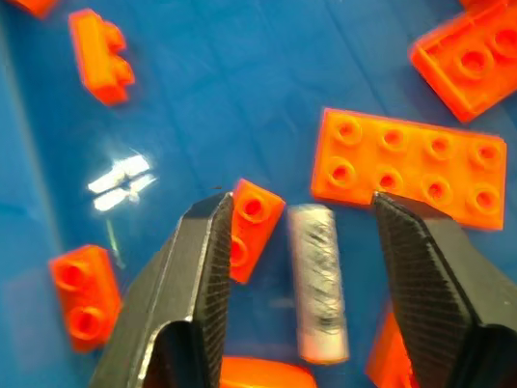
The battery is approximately 1.5 cm in width.
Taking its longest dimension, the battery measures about 4.9 cm.
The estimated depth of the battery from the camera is 11.9 cm.
